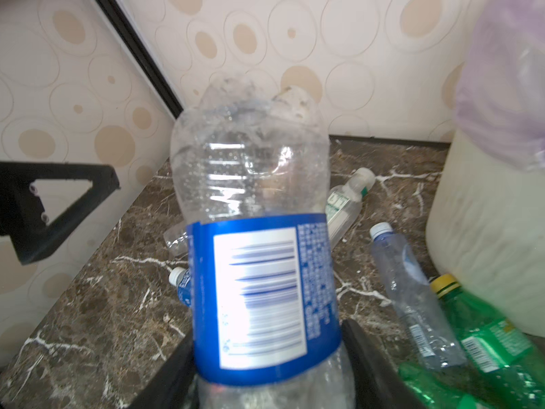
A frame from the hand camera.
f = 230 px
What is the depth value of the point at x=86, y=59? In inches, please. In camera coordinates, the point at x=86, y=59 has a depth of 21.5 inches.
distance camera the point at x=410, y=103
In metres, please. The range from the camera to the point at x=410, y=103 is 0.465 metres.
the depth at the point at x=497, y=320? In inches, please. Looking through the camera, the point at x=497, y=320 is about 9.8 inches away.
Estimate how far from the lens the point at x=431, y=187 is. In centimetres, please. The range from the camera to the point at x=431, y=187 is 42.0 centimetres.
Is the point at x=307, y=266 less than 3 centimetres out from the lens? no
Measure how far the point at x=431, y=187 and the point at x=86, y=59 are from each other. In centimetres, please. The 3D distance between the point at x=431, y=187 and the point at x=86, y=59 comes to 79.9 centimetres.
